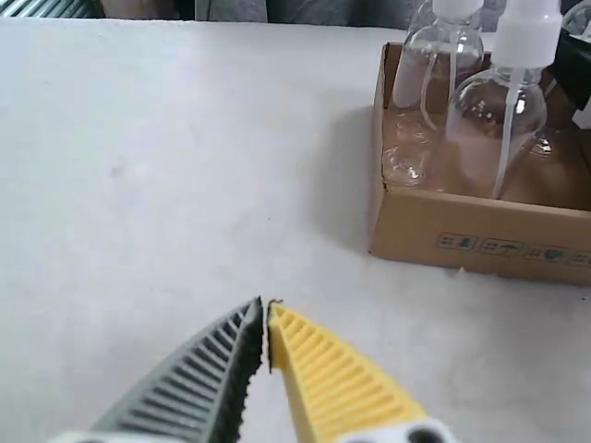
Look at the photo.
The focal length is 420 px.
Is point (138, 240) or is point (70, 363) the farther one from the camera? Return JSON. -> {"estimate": "point (138, 240)"}
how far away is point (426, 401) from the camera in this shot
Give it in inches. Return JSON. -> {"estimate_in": 7.5}
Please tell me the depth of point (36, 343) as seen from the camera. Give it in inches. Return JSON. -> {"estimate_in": 8.2}
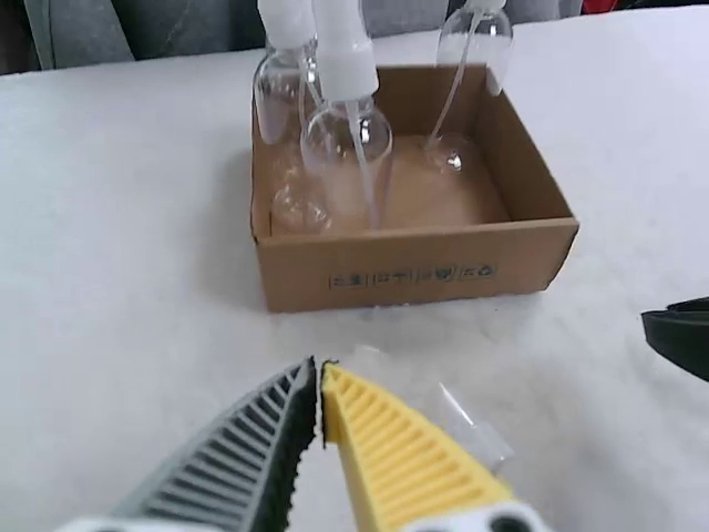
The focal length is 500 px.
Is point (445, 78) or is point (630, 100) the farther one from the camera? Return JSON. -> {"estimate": "point (630, 100)"}
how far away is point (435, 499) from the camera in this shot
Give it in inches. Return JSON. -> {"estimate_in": 3.3}
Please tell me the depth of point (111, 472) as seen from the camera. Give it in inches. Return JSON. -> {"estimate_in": 8.6}
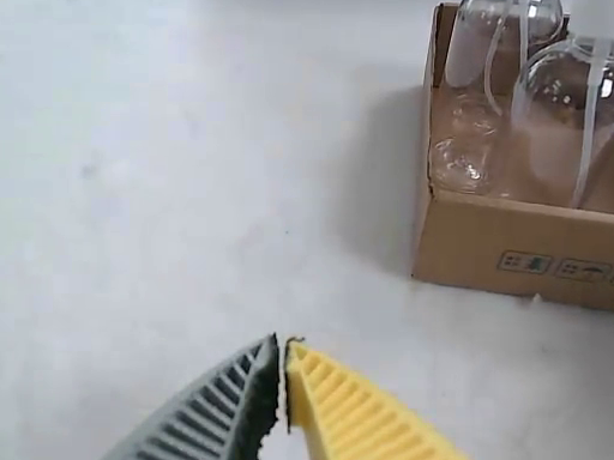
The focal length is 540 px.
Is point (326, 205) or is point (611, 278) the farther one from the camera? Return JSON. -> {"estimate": "point (326, 205)"}
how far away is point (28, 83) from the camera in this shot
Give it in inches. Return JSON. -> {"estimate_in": 13.6}
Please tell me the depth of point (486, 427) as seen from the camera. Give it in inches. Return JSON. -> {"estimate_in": 7.7}
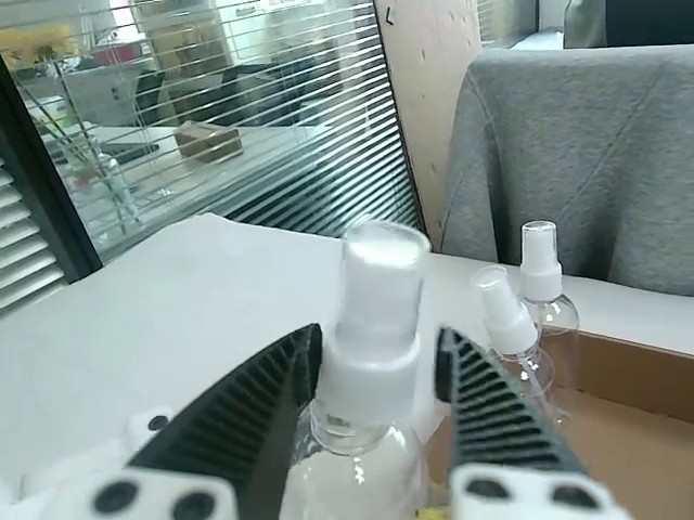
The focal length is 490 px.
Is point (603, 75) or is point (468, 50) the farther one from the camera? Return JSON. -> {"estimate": "point (468, 50)"}
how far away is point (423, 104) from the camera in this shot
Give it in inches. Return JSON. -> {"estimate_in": 53.7}
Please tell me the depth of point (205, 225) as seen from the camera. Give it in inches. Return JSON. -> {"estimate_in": 29.4}
